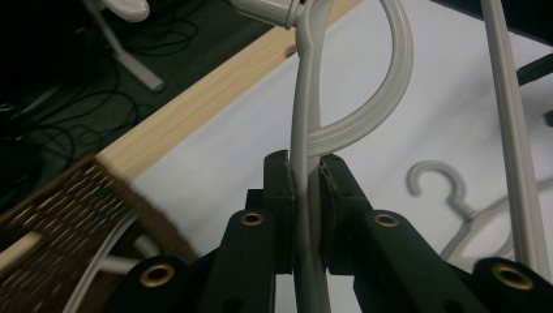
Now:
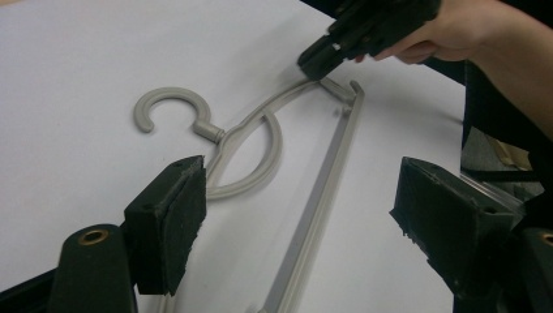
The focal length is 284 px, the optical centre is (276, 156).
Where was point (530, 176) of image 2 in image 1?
out of view
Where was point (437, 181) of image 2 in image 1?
on the gripper
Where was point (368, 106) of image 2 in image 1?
out of view
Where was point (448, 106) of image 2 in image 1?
out of view
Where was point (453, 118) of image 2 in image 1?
out of view
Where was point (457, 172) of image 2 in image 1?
out of view
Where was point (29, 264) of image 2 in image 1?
hidden
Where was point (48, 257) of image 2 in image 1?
hidden
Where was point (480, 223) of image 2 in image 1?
on the gripper
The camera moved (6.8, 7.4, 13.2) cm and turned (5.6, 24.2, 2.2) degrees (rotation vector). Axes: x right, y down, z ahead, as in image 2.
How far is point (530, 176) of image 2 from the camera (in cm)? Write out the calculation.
In image 1: out of view, so can't triangulate
Estimated depth ≈ 125.5 cm
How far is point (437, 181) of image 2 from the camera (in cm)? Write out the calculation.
In image 1: it moves with the camera, so can't triangulate
Estimated depth ≈ 8.2 cm
